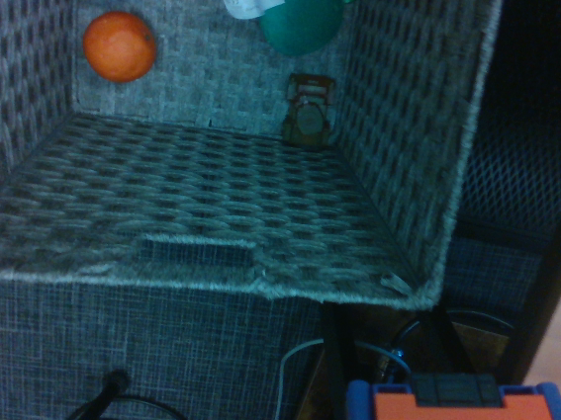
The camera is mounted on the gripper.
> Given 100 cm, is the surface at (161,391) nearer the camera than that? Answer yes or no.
yes
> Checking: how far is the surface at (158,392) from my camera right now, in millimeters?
Roughly 549 mm from the viewpoint.
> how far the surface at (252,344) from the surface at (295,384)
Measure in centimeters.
It comes to 5.2 cm.
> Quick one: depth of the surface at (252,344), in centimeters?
Approximately 53.2 cm.
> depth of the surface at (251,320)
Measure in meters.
0.523 m, roughly.
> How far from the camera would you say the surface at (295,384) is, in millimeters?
Around 535 mm.
